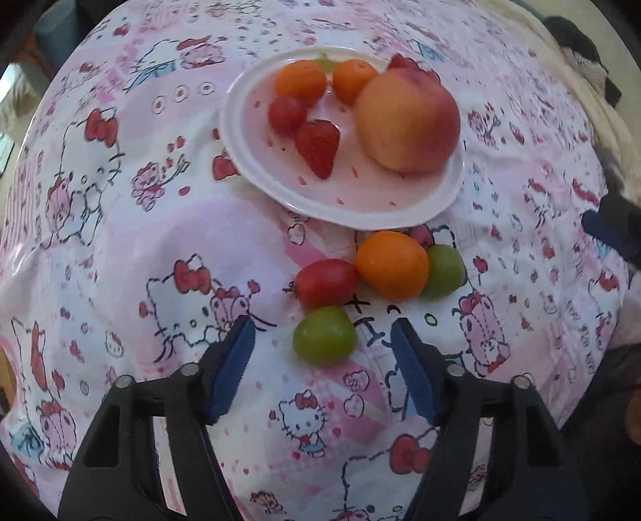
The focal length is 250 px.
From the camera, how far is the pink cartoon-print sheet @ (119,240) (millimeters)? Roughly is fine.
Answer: about 120 mm
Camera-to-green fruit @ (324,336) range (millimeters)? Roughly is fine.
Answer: about 117 mm
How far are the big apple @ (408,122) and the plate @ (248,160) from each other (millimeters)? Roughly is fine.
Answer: about 103 mm
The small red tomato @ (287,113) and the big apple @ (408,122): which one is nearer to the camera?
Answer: the big apple
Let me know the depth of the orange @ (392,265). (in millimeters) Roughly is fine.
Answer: about 126 mm
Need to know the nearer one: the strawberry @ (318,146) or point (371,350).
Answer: point (371,350)
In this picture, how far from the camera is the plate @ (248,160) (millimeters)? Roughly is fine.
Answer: about 143 mm
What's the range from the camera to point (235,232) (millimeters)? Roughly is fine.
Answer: about 139 mm
